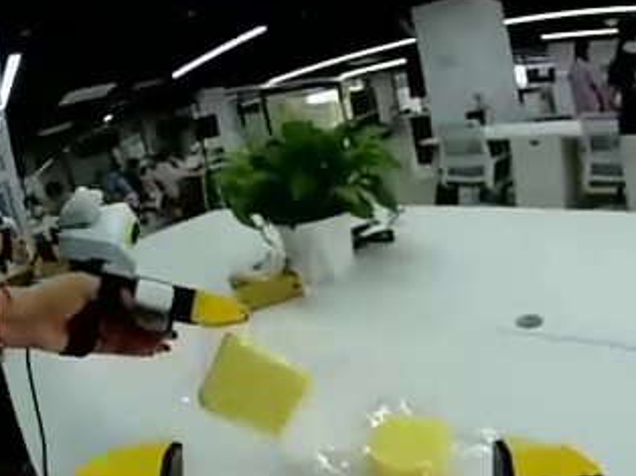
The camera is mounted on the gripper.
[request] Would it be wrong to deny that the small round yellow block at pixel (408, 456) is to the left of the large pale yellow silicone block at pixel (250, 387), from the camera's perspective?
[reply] No.
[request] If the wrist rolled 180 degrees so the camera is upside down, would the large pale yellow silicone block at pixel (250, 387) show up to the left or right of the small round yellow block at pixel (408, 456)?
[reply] Right.
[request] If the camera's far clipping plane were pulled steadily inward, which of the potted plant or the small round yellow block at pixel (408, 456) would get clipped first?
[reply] The potted plant.
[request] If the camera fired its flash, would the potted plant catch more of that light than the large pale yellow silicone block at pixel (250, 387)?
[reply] No.
